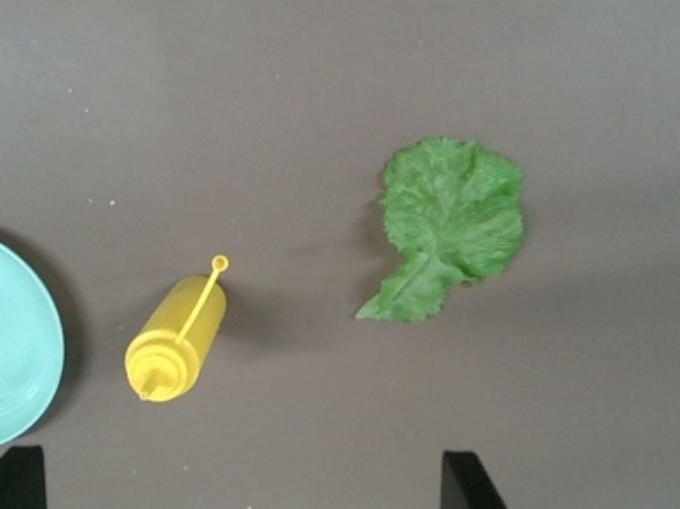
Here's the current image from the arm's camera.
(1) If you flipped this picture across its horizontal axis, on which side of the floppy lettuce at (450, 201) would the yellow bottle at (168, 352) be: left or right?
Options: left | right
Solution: left
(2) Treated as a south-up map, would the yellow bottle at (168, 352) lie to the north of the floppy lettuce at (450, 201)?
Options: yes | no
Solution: yes
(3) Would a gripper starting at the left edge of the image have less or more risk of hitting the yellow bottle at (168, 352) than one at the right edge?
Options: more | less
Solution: more
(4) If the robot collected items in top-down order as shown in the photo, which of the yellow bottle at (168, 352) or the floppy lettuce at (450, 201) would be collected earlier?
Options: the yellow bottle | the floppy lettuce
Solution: the floppy lettuce
